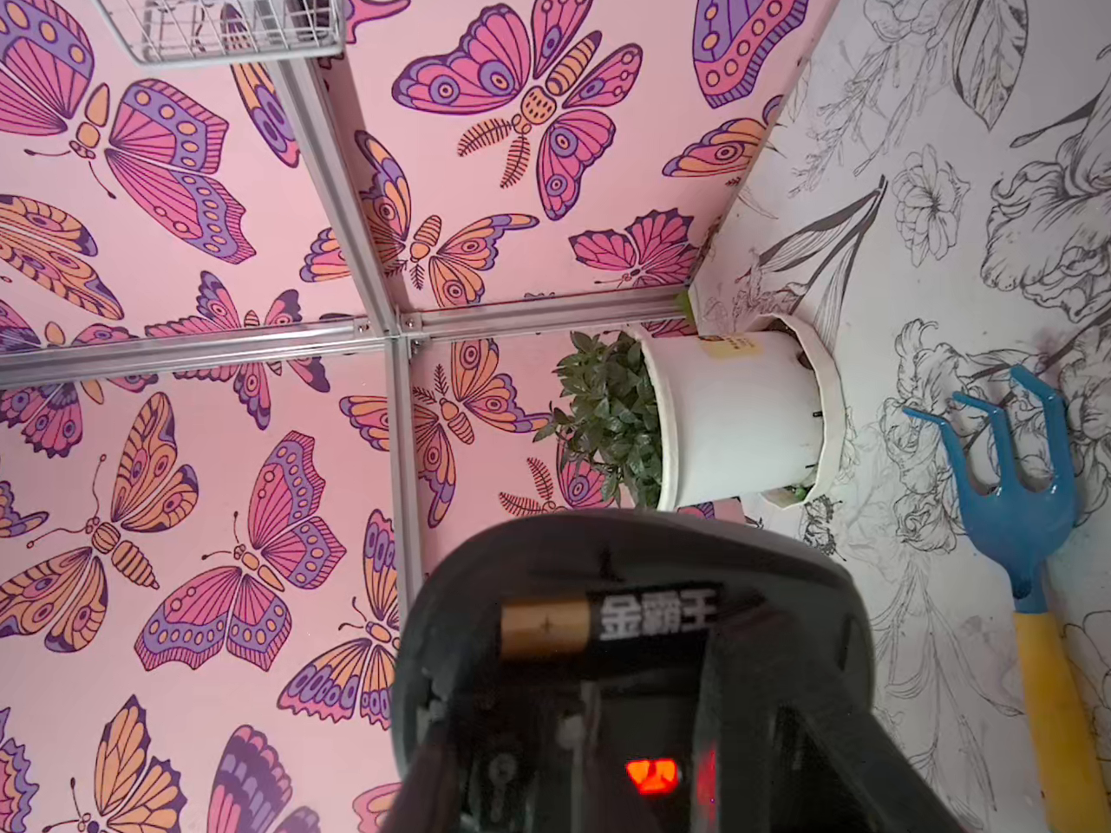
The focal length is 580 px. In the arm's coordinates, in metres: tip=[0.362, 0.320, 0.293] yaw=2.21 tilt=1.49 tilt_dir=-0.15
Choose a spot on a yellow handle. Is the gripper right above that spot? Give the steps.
Yellow handle: at (1069, 768)
Spot straight below the gripper: (526, 752)
Error right in the image ≈ 0.070 m
Error up in the image ≈ -0.214 m
Image right, in the arm's axes = (cos(yaw), sin(yaw)) = (cos(2.21), sin(2.21)) = (-0.597, 0.803)
Image up, in the arm's axes = (-sin(yaw), cos(yaw)) = (-0.803, -0.597)
Move = error right · image right + error up · image up = 0.070 · (-0.597, 0.803) + (-0.214) · (-0.803, -0.597) = (0.130, 0.184) m
New position = tip + move = (0.362, 0.320) + (0.130, 0.184) = (0.492, 0.504) m
Length of the move = √(0.130² + 0.184²) = 0.225 m
Lined up (within 0.02 m)? 0.225 ≥ 0.02, so no
